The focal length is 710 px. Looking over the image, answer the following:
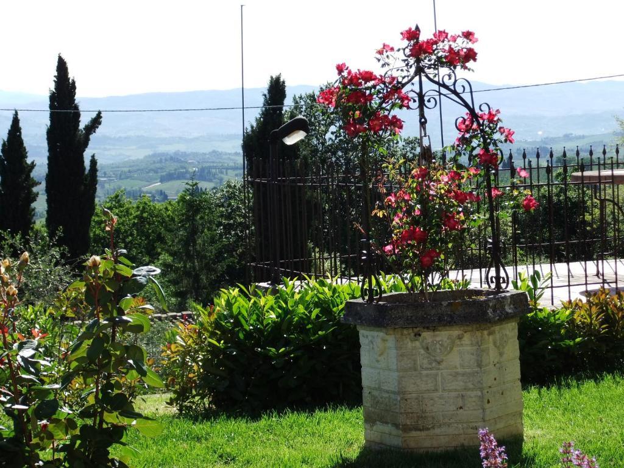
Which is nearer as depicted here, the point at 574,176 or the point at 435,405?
the point at 435,405

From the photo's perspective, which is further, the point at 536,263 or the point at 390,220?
the point at 536,263

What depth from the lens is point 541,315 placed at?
6375 mm

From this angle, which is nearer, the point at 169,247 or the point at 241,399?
the point at 241,399

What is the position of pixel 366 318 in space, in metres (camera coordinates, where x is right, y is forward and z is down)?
(0.32, 4.21, 0.50)

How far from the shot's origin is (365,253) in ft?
15.8

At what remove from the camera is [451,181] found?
443 centimetres

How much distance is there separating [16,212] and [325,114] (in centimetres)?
2767

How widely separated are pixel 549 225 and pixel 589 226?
590 inches

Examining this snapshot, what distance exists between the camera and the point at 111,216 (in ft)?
10.7

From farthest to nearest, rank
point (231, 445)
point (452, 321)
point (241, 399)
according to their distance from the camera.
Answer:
1. point (241, 399)
2. point (231, 445)
3. point (452, 321)

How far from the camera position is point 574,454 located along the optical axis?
218 centimetres

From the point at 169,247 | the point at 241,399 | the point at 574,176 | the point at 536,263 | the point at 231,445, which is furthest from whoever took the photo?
the point at 169,247

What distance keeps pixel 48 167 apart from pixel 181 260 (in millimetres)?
8053

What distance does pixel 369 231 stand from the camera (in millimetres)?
4668

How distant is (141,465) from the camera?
4.45 meters

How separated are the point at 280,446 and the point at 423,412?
1.10 m

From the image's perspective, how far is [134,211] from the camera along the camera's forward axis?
4903 cm

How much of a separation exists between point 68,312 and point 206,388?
1748mm

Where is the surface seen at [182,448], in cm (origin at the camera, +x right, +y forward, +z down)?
(-88, 482, 145)

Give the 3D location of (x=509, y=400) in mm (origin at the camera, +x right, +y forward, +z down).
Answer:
(1196, 4301, 1005)

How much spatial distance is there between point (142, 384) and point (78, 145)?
87.3 feet

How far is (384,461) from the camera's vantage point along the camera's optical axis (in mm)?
4090
